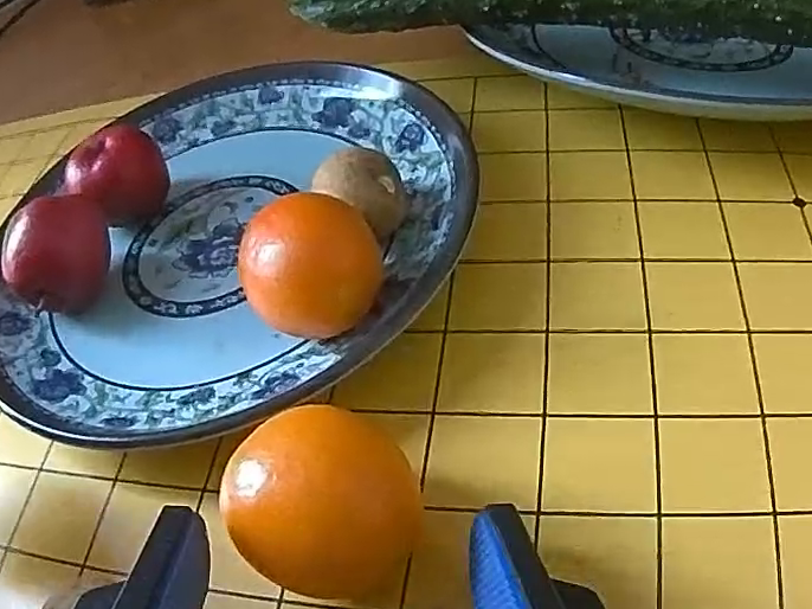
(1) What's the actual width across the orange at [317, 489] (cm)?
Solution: ~3.4 cm
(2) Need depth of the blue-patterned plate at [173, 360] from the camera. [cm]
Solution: ~17.5 cm
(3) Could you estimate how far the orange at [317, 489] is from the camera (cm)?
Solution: ~11.5 cm
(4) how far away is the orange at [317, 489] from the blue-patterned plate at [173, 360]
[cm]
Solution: ~7.3 cm
